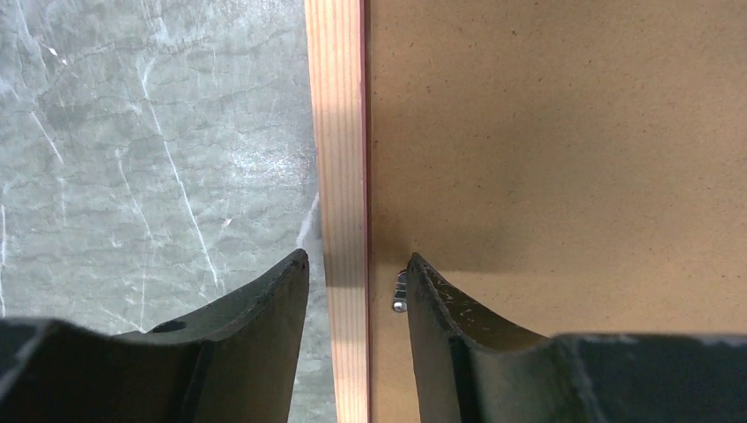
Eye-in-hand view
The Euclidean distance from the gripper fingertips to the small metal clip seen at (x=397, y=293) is 3.2 cm.
